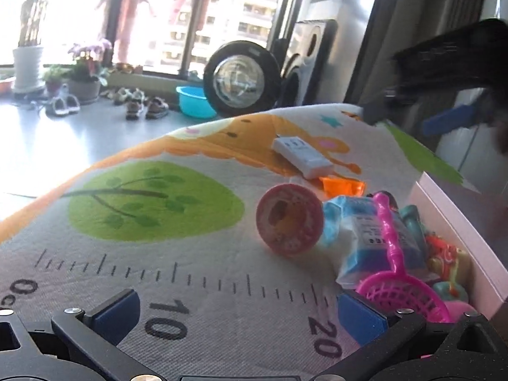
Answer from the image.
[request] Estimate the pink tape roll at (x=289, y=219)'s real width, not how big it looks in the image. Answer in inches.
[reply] 2.2 inches.
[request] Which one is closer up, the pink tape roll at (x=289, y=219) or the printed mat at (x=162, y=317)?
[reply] The printed mat.
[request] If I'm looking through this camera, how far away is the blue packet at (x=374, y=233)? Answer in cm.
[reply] 22.7 centimetres.
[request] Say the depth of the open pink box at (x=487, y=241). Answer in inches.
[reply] 8.3 inches.
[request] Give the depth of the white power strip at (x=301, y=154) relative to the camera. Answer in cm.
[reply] 39.7 centimetres.
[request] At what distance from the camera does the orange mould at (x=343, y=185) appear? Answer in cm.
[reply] 33.5 centimetres.
